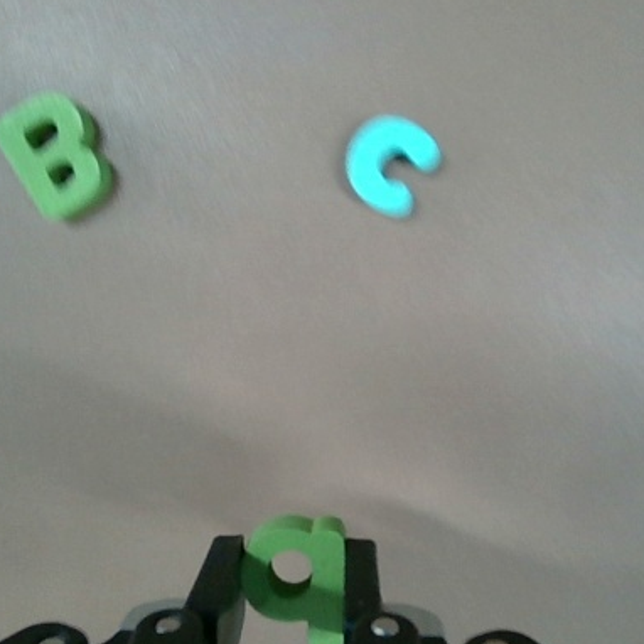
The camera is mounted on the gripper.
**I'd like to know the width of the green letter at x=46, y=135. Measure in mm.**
I'd estimate 25 millimetres.

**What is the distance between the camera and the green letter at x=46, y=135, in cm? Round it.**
That's 19 centimetres.

